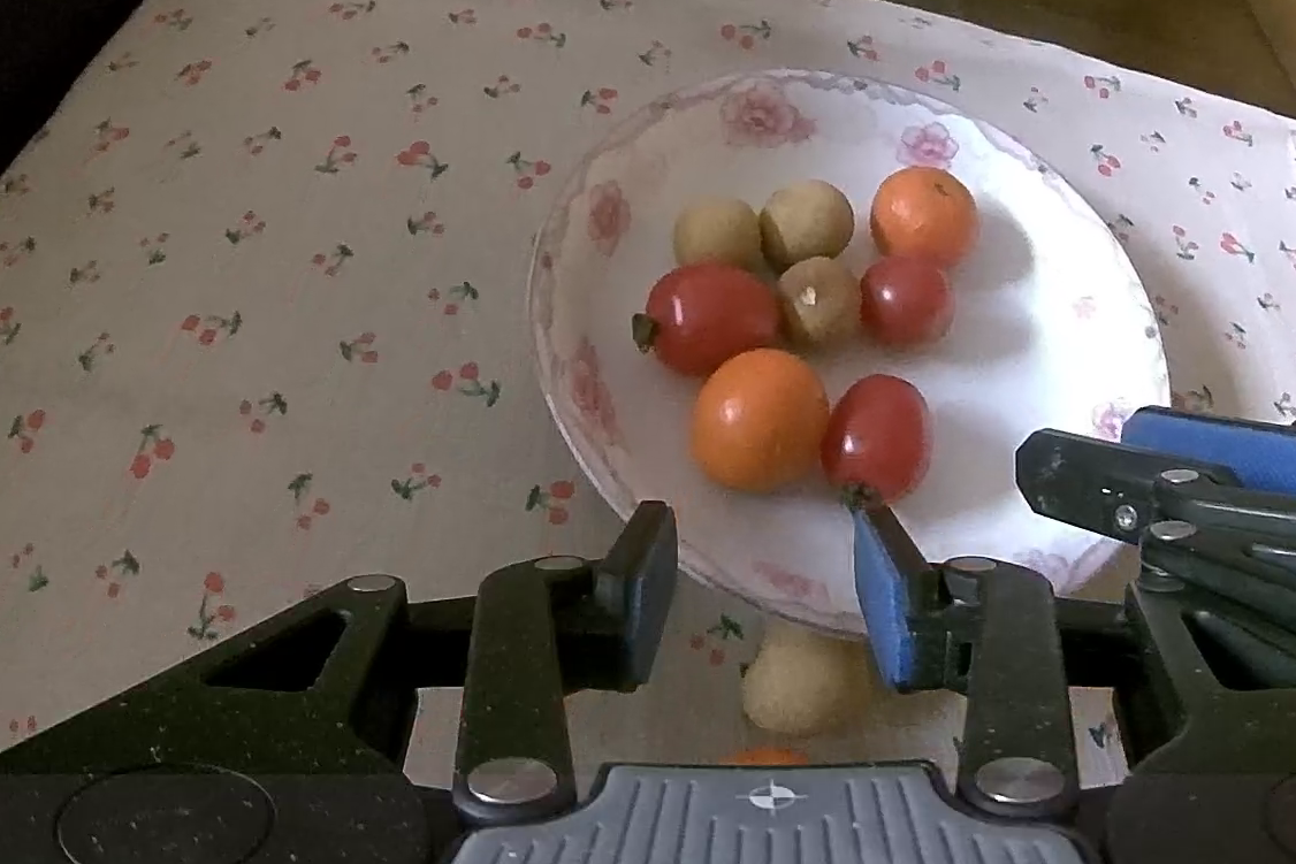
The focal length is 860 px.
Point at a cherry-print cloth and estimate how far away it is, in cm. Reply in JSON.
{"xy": [213, 367], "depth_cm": 20.8}
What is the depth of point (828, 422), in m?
0.22
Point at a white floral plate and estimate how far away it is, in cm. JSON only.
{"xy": [1051, 342], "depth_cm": 26.7}
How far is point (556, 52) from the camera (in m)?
0.31
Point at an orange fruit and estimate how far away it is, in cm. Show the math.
Pixel: (757, 420)
Edges: (743, 489), (774, 350)
Apparent size = sqrt((774 - 743)**2 + (489 - 350)**2) = 142 px
True size ~ 3.5 cm
Depth = focal length * true size / apparent size = 860 * 3.5 / 142 = 21.2 cm
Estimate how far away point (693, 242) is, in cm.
24.2
